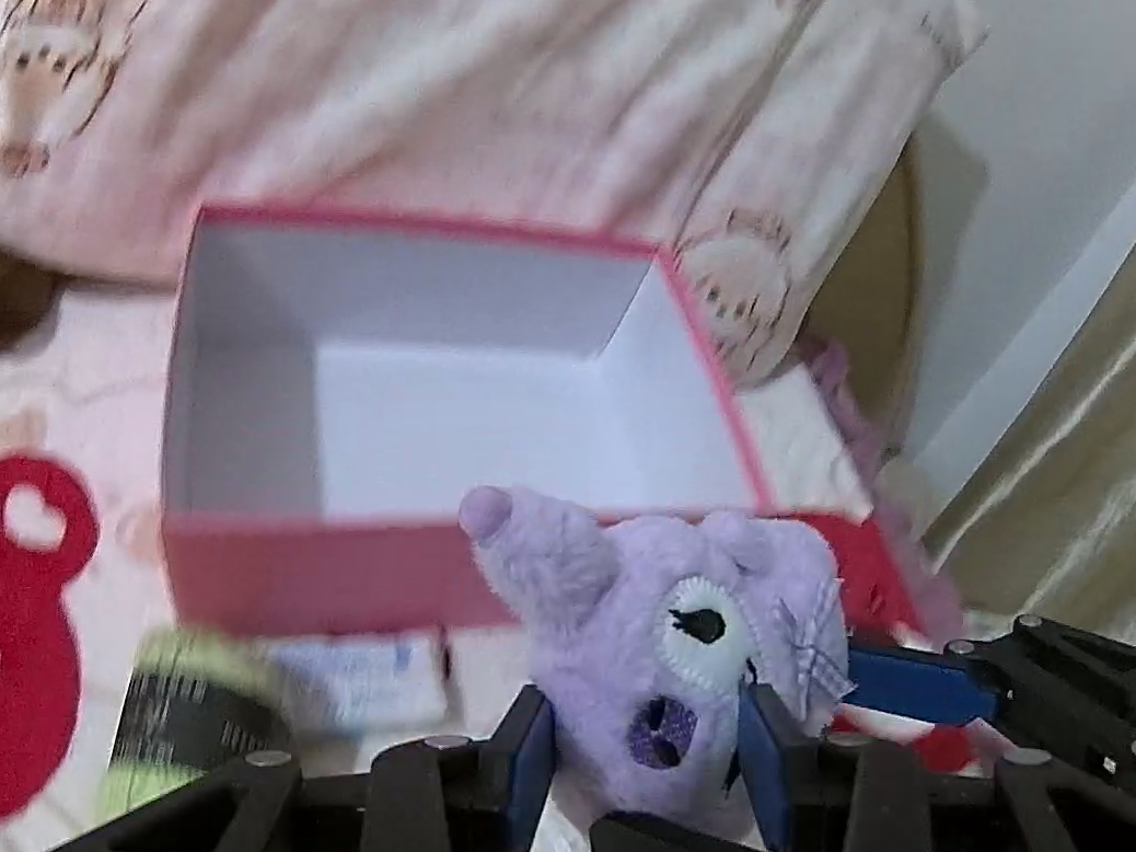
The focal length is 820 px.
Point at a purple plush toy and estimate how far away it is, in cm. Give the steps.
Pixel: (647, 622)
Opposite edges: (643, 810), (659, 516)
Apparent size = √((659 - 643)² + (810 - 516)²) = 294 px
True size ≈ 6.0 cm
Depth = focal length · true size / apparent size = 820 · 6.0 / 294 = 16.7 cm
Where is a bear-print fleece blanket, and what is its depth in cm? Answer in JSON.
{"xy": [684, 44], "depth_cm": 44.5}
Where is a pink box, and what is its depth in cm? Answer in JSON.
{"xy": [361, 370], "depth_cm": 48.4}
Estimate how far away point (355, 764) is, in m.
0.359
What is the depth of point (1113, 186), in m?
0.832
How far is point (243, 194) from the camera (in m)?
0.412
